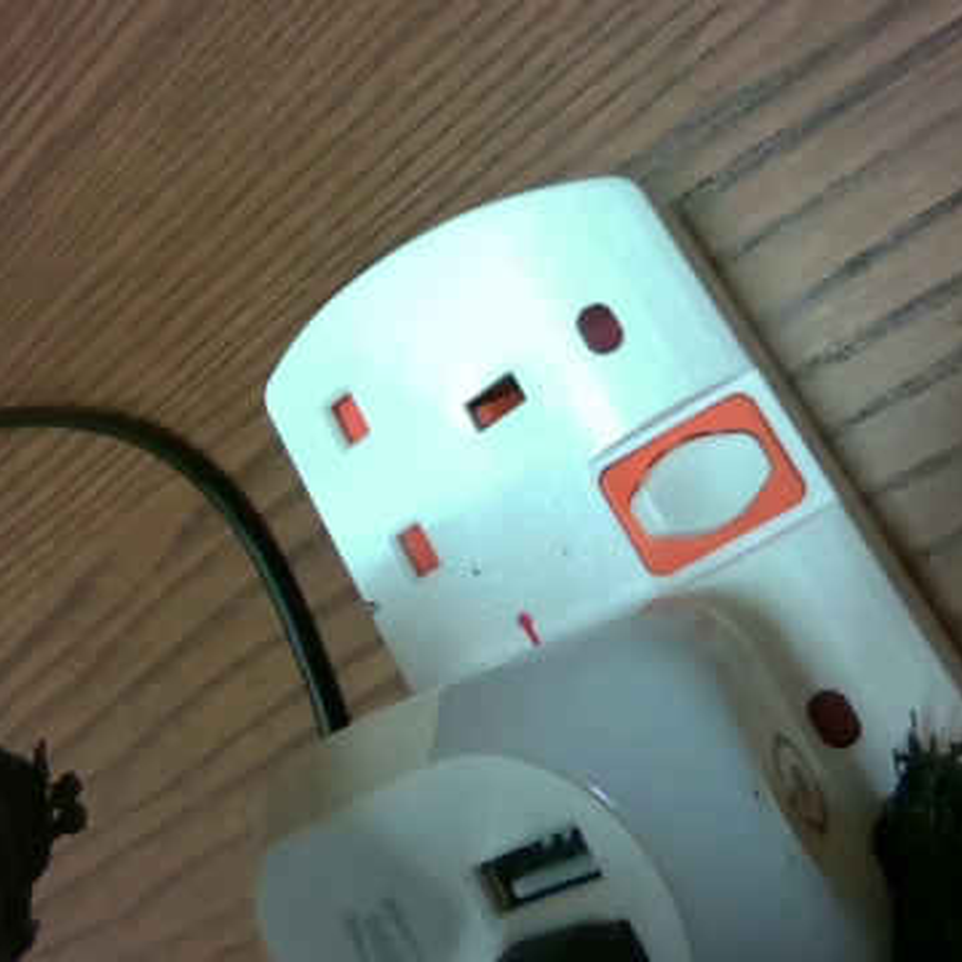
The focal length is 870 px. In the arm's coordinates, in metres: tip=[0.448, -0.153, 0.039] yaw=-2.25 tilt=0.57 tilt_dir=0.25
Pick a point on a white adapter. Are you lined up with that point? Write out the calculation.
White adapter: at (509, 800)
Spot straight below the gripper: (471, 795)
Offset right in the image ≈ 0.008 m
Offset up in the image ≈ 0.006 m
Image right, in the arm's axes = (cos(yaw), sin(yaw)) = (cos(-2.25), sin(-2.25)) = (-0.628, -0.778)
Image up, in the arm's axes = (-sin(yaw), cos(yaw)) = (0.778, -0.628)
Move = offset right * image right + offset up * image up = 0.008 * (-0.628, -0.778) + 0.006 * (0.778, -0.628) = (0.000, -0.010) m
Target = tip + move = (0.448, -0.153) + (0.000, -0.010) = (0.448, -0.163) m
Distance to move = sqrt(0.000^2 + (-0.010)^2) = 0.010 m
Lined up (within 0.02 m)? 0.010 < 0.02, so yes
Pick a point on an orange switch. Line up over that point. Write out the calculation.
Orange switch: at (701, 487)
Spot straight below the gripper: (471, 795)
Offset right in the image ≈ 0.018 m
Offset up in the image ≈ 0.032 m
Image right, in the arm's axes = (cos(yaw), sin(yaw)) = (cos(-2.25), sin(-2.25)) = (-0.628, -0.778)
Image up, in the arm's axes = (-sin(yaw), cos(yaw)) = (0.778, -0.628)
Move = offset right * image right + offset up * image up = 0.018 * (-0.628, -0.778) + 0.032 * (0.778, -0.628) = (0.014, -0.034) m
Target = tip + move = (0.448, -0.153) + (0.014, -0.034) = (0.462, -0.187) m
Distance to move = sqrt(0.014^2 + (-0.034)^2) = 0.037 m
Already lined up (within 0.02 m)? 0.037 >= 0.02, so no
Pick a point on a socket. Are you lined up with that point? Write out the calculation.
Socket: at (509, 348)
Spot straight below the gripper: (471, 795)
Offset right in the image ≈ -0.008 m (as if seen from straight overhead; perspective puts the point's pixel right of the landing spot)
Offset up in the image ≈ 0.050 m
Image right, in the arm's axes = (cos(yaw), sin(yaw)) = (cos(-2.25), sin(-2.25)) = (-0.628, -0.778)
Image up, in the arm's axes = (-sin(yaw), cos(yaw)) = (0.778, -0.628)
Move = offset right * image right + offset up * image up = -0.008 * (-0.628, -0.778) + 0.050 * (0.778, -0.628) = (0.044, -0.025) m
Target = tip + move = (0.448, -0.153) + (0.044, -0.025) = (0.492, -0.178) m
Distance to move = sqrt(0.044^2 + (-0.025)^2) = 0.051 m
Lined up (within 0.02 m)? 0.051 >= 0.02, so no
